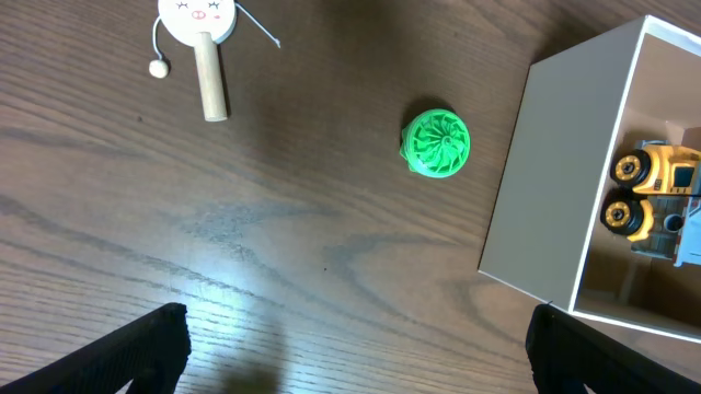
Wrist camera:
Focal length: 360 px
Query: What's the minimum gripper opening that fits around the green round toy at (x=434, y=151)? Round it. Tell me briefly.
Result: Approximately 5 cm.
